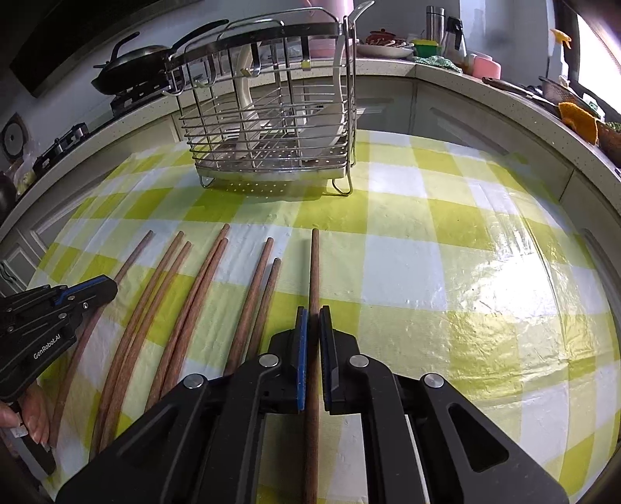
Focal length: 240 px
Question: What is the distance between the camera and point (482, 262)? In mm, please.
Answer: 151 millimeters

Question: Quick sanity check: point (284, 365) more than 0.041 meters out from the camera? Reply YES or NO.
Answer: YES

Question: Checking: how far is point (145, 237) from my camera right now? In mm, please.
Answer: 196 millimeters

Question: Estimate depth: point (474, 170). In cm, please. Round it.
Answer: 24 centimeters

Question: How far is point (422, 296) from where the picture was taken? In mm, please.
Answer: 139 millimeters

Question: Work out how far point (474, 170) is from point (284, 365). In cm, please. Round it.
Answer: 30 centimeters

